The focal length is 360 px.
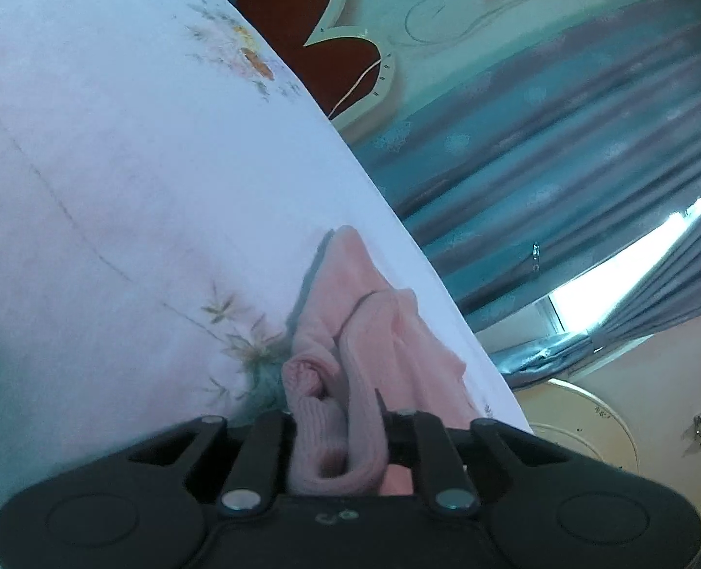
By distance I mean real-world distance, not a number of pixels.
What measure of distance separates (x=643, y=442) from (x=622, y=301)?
95.3 cm

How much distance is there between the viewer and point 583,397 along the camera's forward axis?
54.53 inches

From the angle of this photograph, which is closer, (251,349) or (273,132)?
(251,349)

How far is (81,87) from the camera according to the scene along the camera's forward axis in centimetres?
11.1

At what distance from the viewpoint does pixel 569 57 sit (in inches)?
38.84

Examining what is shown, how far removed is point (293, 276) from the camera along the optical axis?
0.192 meters

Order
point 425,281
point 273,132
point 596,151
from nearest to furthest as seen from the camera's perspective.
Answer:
point 273,132, point 425,281, point 596,151

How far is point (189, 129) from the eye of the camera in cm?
17.6

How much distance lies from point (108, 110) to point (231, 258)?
0.095 metres

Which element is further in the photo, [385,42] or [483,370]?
[385,42]

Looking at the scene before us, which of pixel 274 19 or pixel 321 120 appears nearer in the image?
pixel 321 120

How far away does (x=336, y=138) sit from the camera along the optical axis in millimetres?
488

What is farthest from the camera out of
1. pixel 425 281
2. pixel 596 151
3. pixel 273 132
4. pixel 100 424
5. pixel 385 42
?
pixel 385 42

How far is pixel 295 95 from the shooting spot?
43.4 centimetres

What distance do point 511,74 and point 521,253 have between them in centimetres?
68.4

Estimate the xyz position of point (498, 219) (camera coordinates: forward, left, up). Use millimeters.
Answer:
(1256, -546, 249)

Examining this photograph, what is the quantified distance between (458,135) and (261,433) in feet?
4.329

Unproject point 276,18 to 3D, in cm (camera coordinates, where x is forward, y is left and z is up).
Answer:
(121.4, 30.9, 114.3)

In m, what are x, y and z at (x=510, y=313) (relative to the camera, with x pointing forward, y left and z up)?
(1.282, -0.607, -0.104)

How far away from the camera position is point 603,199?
1.114 m

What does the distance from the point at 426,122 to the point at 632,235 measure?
909 mm

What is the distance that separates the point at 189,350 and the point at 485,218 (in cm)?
132.1

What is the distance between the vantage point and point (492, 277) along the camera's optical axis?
1.292 m
